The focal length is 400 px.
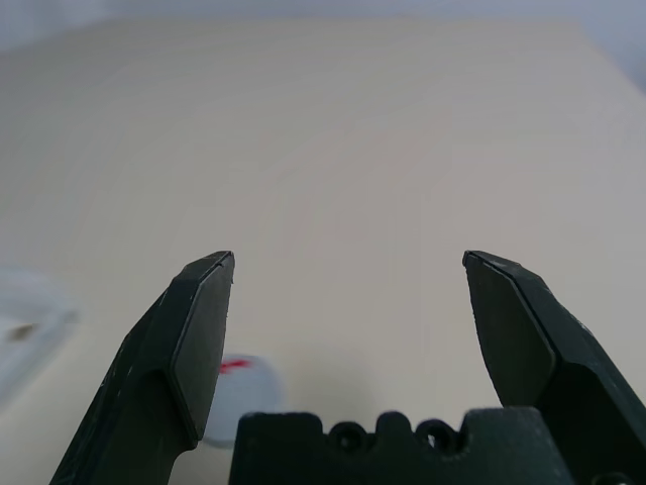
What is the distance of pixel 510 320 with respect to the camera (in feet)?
0.311

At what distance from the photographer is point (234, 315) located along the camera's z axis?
0.753ft

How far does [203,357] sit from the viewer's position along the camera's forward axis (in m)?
0.093

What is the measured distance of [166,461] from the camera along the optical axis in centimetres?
7.9

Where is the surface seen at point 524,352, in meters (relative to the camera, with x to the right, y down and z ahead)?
(0.047, 0.025, 0.088)

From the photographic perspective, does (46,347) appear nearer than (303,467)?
No

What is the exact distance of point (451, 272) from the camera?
243 mm

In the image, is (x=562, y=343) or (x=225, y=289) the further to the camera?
(x=225, y=289)

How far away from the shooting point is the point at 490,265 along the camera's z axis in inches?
4.26

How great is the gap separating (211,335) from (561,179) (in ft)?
1.022

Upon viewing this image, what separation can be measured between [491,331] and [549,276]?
158 mm

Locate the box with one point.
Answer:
[25,328]

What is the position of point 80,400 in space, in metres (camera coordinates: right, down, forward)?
(-0.117, 0.079, 0.195)

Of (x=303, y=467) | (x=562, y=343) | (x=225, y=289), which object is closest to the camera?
(x=303, y=467)

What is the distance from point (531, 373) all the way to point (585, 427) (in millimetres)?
14

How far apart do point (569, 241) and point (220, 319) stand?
9.47 inches

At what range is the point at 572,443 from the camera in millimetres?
77

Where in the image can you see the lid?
[239,398]

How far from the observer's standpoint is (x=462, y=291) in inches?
9.10
